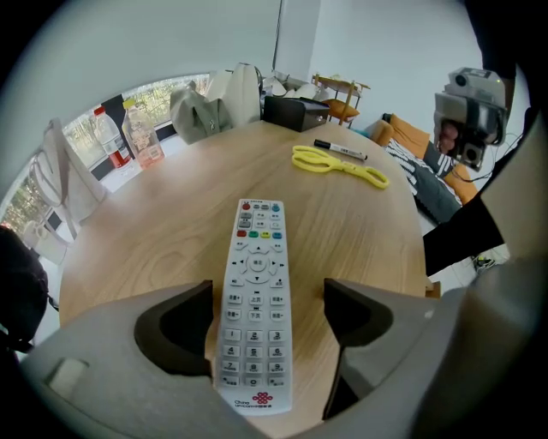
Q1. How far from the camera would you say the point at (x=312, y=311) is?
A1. 9.6cm.

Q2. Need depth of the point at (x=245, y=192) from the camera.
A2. 17.1cm.

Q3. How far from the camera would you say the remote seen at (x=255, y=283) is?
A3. 8.9cm.

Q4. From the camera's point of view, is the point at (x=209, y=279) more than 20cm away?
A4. No.

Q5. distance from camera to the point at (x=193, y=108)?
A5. 25.8cm.

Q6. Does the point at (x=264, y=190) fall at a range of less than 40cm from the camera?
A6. Yes.

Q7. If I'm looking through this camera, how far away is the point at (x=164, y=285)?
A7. 9.3cm.

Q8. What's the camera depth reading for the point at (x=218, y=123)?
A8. 32.1cm.

